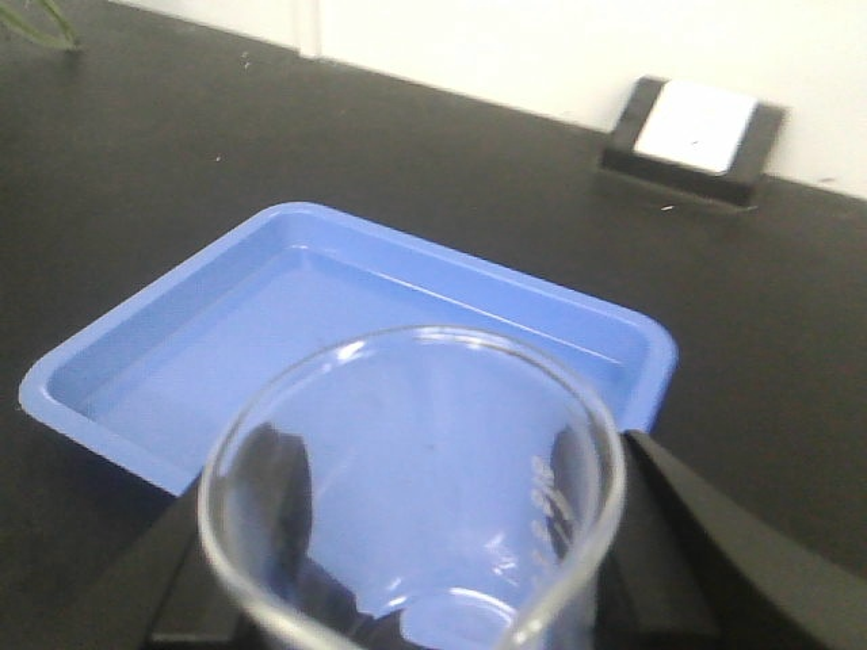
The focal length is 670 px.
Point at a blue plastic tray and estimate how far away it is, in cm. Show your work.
Pixel: (145, 386)
Opposite edges: (26, 376), (596, 299)
Size in the image = sqrt((596 - 26)^2 + (376 - 299)^2) = 575 px
True size: about 35.1 cm
Depth = focal length * true size / size in the image = 670 * 35.1 / 575 = 40.9 cm
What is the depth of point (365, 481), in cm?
11.8
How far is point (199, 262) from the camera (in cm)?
46.8
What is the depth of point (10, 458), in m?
0.369
